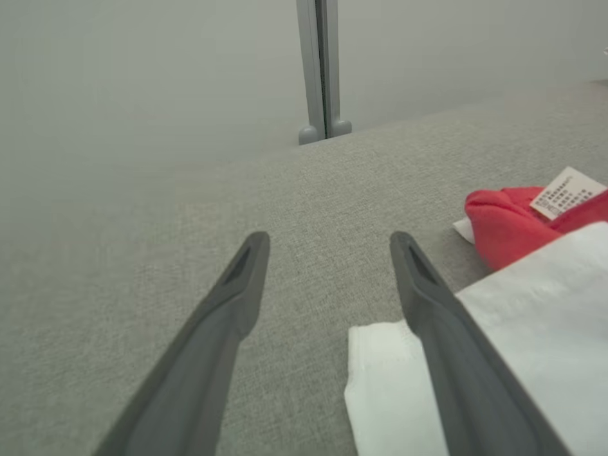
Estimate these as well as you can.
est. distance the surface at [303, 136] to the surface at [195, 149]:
7.5 inches
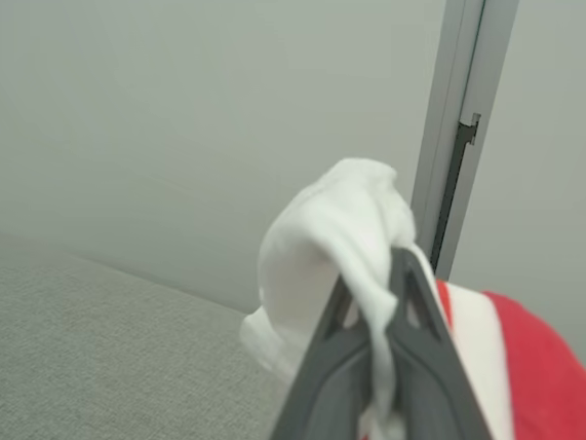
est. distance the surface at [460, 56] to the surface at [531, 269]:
9.8 inches
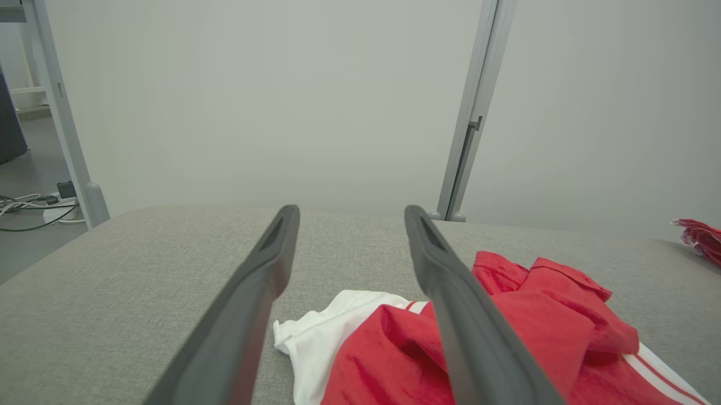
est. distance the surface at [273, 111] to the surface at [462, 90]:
17.5 inches
